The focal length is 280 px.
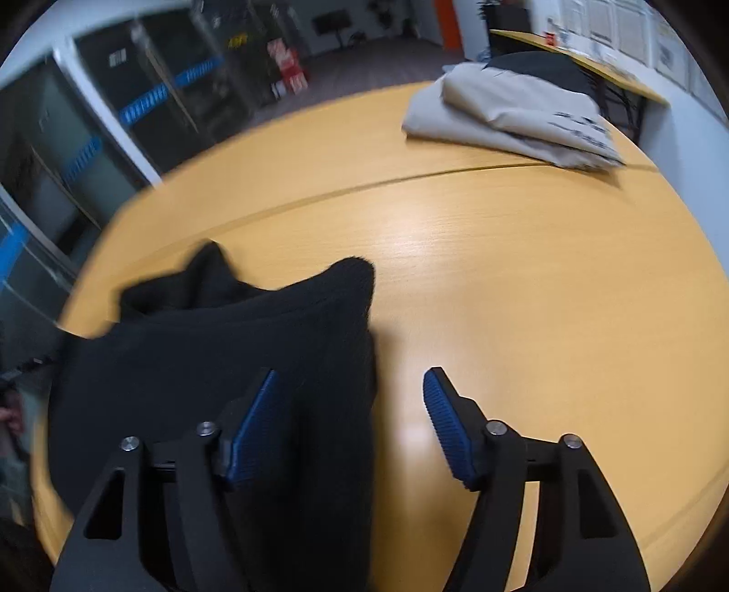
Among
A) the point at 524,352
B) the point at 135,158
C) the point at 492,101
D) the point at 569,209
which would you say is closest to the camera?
the point at 524,352

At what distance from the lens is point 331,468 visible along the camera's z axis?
4.86 inches

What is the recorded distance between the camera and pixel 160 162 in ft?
6.672

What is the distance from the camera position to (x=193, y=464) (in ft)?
0.184

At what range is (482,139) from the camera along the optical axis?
0.919 feet

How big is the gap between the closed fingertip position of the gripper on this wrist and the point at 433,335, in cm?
8.5

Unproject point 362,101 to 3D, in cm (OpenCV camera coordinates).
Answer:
(2.2, -41.6, 47.2)

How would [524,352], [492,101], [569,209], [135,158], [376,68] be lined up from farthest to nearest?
[376,68], [135,158], [492,101], [569,209], [524,352]

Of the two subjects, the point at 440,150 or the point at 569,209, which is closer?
the point at 569,209

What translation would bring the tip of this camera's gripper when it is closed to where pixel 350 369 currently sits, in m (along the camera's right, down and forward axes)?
(-0.002, 0.002, 0.029)

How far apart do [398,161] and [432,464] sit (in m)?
0.320

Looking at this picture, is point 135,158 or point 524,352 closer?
point 524,352

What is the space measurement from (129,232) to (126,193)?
1810mm

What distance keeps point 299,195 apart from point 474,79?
0.946ft

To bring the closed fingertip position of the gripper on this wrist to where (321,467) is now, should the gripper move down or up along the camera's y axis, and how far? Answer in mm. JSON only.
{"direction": "down", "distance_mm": 47}

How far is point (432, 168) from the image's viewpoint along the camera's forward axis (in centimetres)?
29.0

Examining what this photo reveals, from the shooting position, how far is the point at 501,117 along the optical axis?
25.2 centimetres

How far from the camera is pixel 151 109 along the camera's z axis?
1.805 meters

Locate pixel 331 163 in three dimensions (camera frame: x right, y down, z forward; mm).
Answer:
(-27, -193, 355)

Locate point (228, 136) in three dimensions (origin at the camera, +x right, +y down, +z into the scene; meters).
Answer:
(-1.735, -2.337, 3.171)

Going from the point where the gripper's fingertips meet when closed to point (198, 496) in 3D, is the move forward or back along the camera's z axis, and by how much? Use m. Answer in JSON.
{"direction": "back", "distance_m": 0.082}

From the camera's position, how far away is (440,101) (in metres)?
0.298

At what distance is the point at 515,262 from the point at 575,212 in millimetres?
109

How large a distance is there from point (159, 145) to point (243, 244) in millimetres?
2914

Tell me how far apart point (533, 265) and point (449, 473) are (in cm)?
17.0

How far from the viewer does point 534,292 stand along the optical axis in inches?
7.19

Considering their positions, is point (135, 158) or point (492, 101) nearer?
point (492, 101)
